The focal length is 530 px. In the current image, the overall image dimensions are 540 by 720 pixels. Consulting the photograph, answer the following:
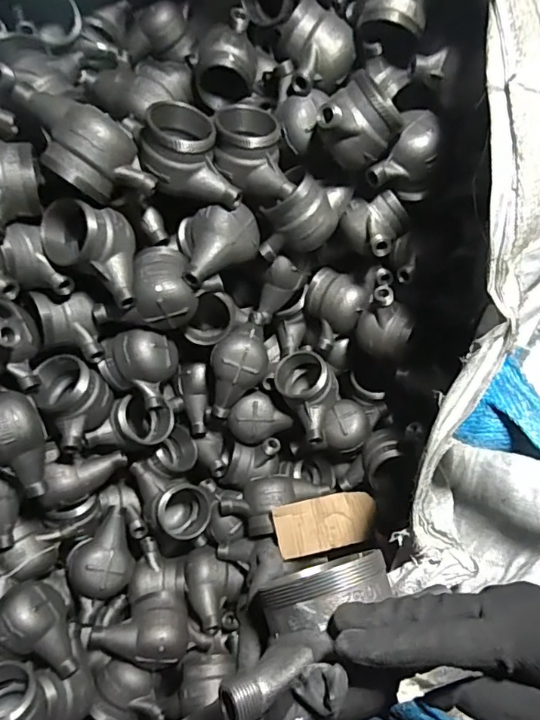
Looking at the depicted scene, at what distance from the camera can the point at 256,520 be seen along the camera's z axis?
749 mm

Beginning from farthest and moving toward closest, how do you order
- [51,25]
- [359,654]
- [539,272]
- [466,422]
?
[51,25]
[539,272]
[466,422]
[359,654]

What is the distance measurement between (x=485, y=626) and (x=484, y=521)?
37.2cm

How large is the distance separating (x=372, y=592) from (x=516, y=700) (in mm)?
86

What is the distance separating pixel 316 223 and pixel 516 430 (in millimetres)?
366

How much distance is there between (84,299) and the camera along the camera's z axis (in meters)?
0.701

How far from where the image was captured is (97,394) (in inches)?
27.87

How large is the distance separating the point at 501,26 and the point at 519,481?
0.448m

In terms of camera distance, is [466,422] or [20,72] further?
[20,72]

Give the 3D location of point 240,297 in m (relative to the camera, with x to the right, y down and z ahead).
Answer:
(-0.042, -0.091, 0.834)

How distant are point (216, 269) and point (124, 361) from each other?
0.166 metres

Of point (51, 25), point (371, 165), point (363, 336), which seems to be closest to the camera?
point (371, 165)

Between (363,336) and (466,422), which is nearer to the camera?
(466,422)

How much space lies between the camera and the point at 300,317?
819mm

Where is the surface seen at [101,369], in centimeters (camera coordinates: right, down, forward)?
(-21.7, 1.6, 71.4)

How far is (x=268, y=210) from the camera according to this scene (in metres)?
0.693

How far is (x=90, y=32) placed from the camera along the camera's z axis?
86.5cm

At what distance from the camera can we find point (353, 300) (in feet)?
2.507

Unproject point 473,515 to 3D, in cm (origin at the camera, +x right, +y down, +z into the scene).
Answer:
(23.2, 17.9, 56.6)

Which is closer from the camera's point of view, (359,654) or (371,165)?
(359,654)

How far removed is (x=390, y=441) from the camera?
29.66 inches

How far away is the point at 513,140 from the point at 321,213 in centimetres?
25.0

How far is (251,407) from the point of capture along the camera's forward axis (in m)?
0.799
